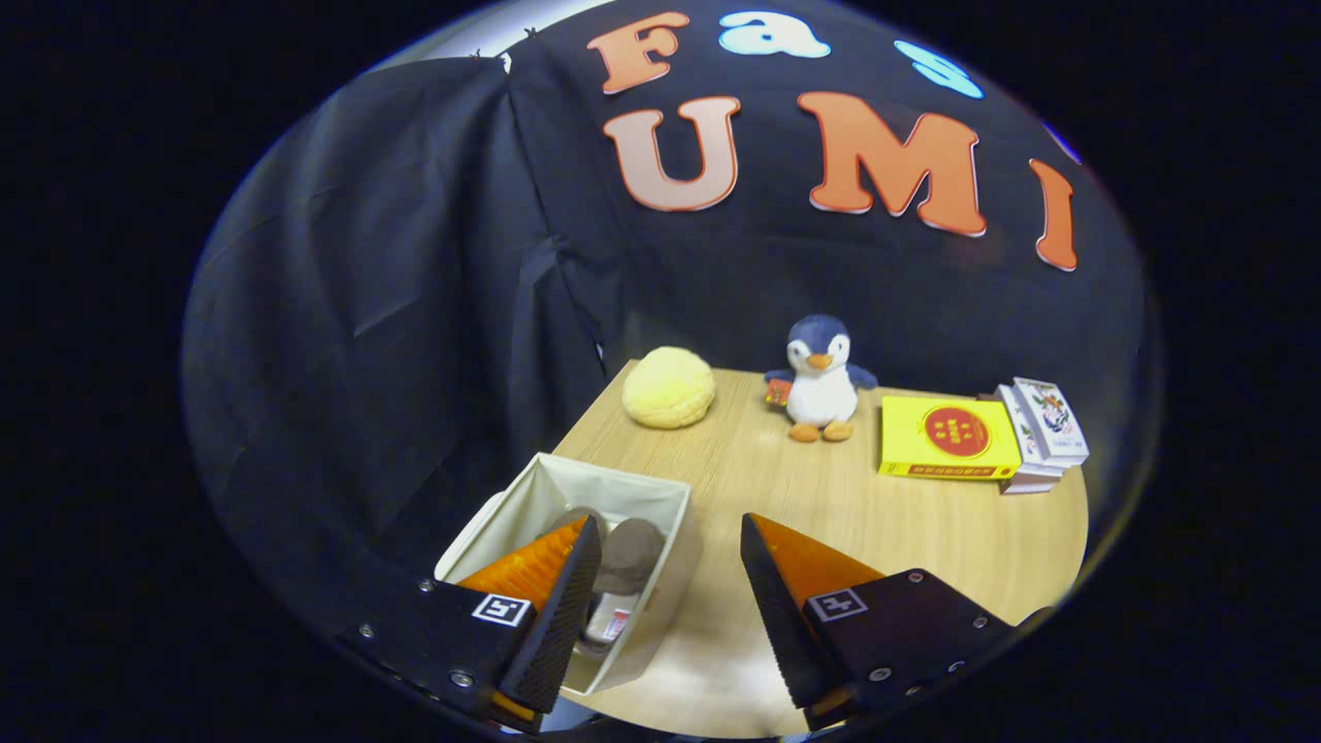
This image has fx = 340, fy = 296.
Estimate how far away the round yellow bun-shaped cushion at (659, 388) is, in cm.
57.7
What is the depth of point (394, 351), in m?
0.570
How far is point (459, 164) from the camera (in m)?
0.544
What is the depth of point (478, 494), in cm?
87.6
